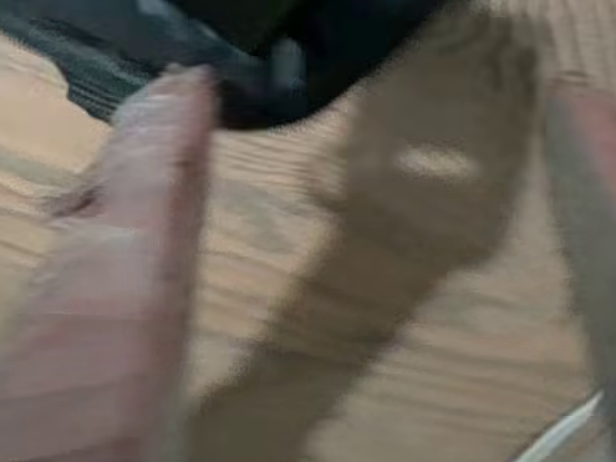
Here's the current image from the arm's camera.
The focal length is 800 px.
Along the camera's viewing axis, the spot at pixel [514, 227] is 552 millimetres out.
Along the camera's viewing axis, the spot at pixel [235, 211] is 513 millimetres out.
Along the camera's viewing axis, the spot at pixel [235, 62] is 275 millimetres out.
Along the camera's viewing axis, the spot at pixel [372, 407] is 663 millimetres out.
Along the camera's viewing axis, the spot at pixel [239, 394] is 633 millimetres out.
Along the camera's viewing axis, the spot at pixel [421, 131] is 491 millimetres out.
